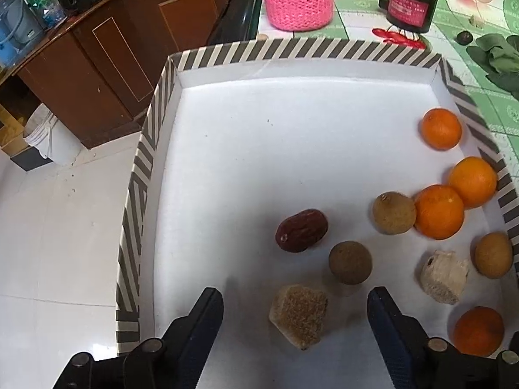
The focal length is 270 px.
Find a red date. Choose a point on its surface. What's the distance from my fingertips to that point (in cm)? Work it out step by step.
Where the fingertips would meet: pixel (294, 291), depth ≈ 13.1 cm
Red date: pixel (301, 230), depth ≈ 13.5 cm
Forward = object depth - fingertip depth = 13.5 - 13.1 = 0.4 cm
Right of the fingertips ≈ 0.4 cm
Down from the fingertips ≈ -3.0 cm
Distance = √(forward² + right² + down²) = √(0.4² + 0.4² + (-3.0)²) = 3.1 cm
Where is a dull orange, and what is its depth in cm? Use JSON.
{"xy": [480, 330], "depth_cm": 10.5}
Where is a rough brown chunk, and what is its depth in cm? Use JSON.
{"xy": [299, 319], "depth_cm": 11.7}
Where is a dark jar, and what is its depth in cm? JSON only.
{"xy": [410, 6], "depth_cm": 20.8}
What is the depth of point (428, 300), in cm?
13.5
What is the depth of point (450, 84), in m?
0.17
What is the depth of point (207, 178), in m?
0.16
